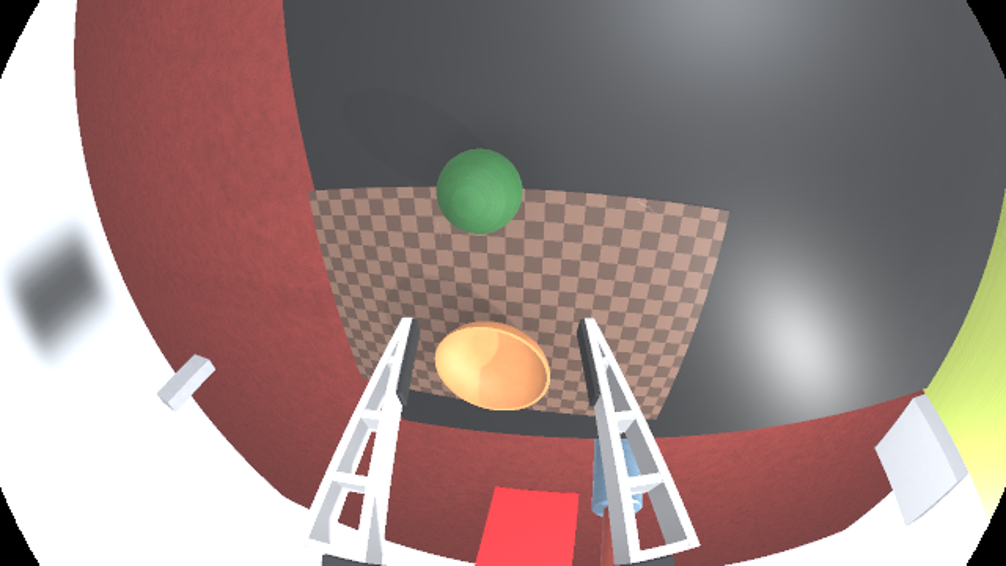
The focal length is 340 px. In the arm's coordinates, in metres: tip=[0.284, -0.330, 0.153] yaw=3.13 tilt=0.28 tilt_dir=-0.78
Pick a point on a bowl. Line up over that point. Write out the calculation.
Bowl: at (492, 365)
Spot straight below the gripper: (539, 203)
Offset right in the picture ≈ -0.039 m
Offset up in the picture ≈ -0.180 m
Picture right, in the arm's axes = (cos(yaw), sin(yaw)) = (cos(3.13), sin(3.13)) = (-1.000, 0.012)
Picture up, in the arm's axes = (-sin(yaw), cos(yaw)) = (-0.012, -1.000)
Move = offset right × picture right + offset up × picture up = -0.039 × (-1.000, 0.012) + (-0.180) × (-0.012, -1.000) = (0.041, 0.180) m
Goal = tip + move = (0.284, -0.330) + (0.041, 0.180) = (0.325, -0.150) m
Distance to move = √(0.041² + 0.180²) = 0.185 m
Already lined up (within 0.02 m)? 0.185 ≥ 0.02, so no
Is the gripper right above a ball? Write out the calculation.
Ball: at (480, 191)
Spot straight below the gripper: (539, 203)
Offset right in the picture ≈ -0.033 m
Offset up in the picture ≈ 0.024 m
Picture right, in the arm's axes = (cos(yaw), sin(yaw)) = (cos(3.13), sin(3.13)) = (-1.000, 0.012)
Picture up, in the arm's axes = (-sin(yaw), cos(yaw)) = (-0.012, -1.000)
Move = offset right × picture right + offset up × picture up = -0.033 × (-1.000, 0.012) + 0.024 × (-0.012, -1.000) = (0.033, -0.024) m
Goal = tip + move = (0.284, -0.330) + (0.033, -0.024) = (0.317, -0.354) m
Distance to move = √(0.033² + (-0.024)²) = 0.041 m
Lined up (within 0.02 m)? 0.041 ≥ 0.02, so no
